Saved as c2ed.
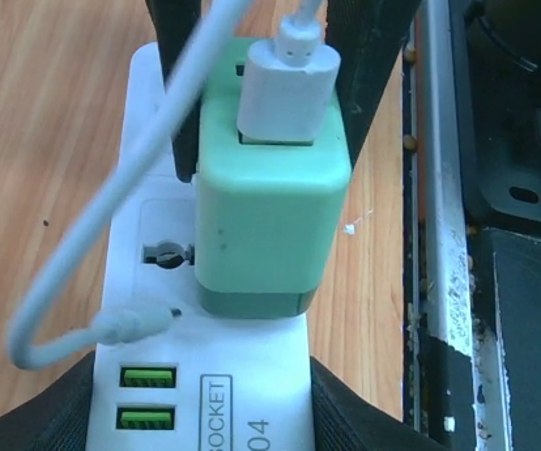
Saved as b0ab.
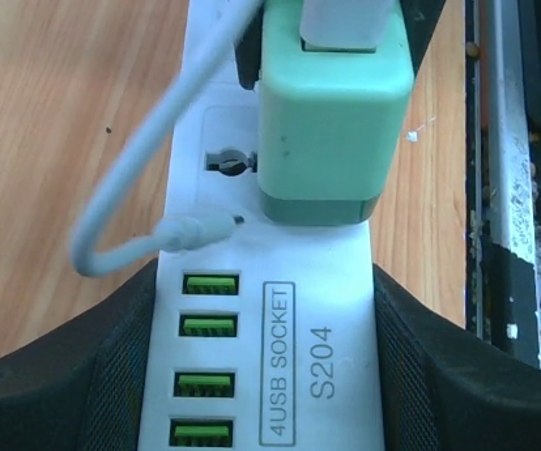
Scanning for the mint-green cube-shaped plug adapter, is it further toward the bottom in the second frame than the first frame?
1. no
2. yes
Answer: 1
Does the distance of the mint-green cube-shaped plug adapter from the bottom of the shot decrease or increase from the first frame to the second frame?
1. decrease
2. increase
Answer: 2
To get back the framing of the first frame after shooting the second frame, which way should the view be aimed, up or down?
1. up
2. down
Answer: 1
